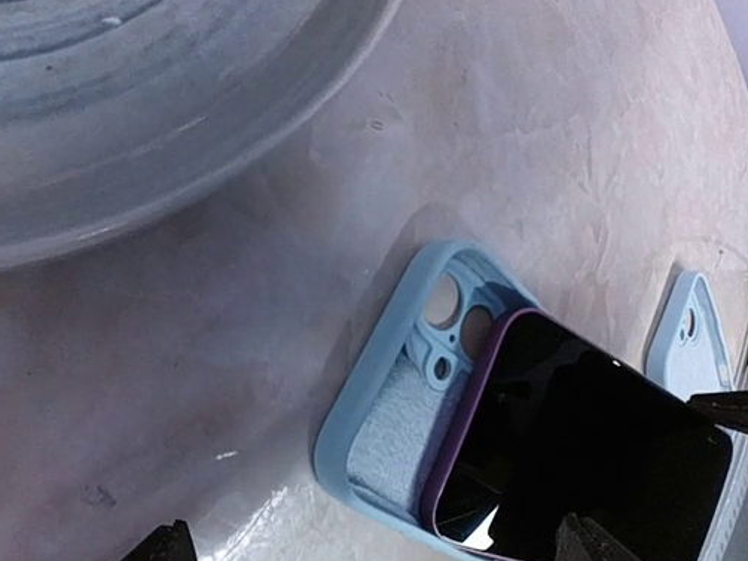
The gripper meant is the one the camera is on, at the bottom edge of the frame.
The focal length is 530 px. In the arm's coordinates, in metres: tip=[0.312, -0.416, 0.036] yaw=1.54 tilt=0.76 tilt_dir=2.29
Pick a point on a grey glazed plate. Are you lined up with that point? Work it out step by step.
Grey glazed plate: pixel (84, 81)
Where the gripper would land if it went straight down: (303, 510)
Gap right in the picture ~ -0.052 m
Gap up in the picture ~ 0.090 m
Picture right, in the arm's axes = (cos(yaw), sin(yaw)) = (cos(1.54), sin(1.54)) = (0.031, 1.000)
Picture up, in the arm's axes = (-sin(yaw), cos(yaw)) = (-1.000, 0.031)
Move = gap right * picture right + gap up * picture up = -0.052 * (0.031, 1.000) + 0.090 * (-1.000, 0.031) = (-0.092, -0.049) m
Goal = tip + move = (0.312, -0.416) + (-0.092, -0.049) = (0.220, -0.465) m
Length of the move = sqrt((-0.092)**2 + (-0.049)**2) = 0.104 m
Lined up (within 0.02 m)? 0.104 >= 0.02, so no
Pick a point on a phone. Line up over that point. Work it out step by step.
Phone: pixel (559, 433)
Where the gripper would land if it went straight down: (303, 510)
Gap right in the picture ~ 0.077 m
Gap up in the picture ~ 0.009 m
Picture right, in the arm's axes = (cos(yaw), sin(yaw)) = (cos(1.54), sin(1.54)) = (0.031, 1.000)
Picture up, in the arm's axes = (-sin(yaw), cos(yaw)) = (-1.000, 0.031)
Move = gap right * picture right + gap up * picture up = 0.077 * (0.031, 1.000) + 0.009 * (-1.000, 0.031) = (-0.007, 0.077) m
Goal = tip + move = (0.312, -0.416) + (-0.007, 0.077) = (0.305, -0.339) m
Length of the move = sqrt((-0.007)**2 + 0.077**2) = 0.077 m
Lined up already (within 0.02 m)? 0.077 >= 0.02, so no
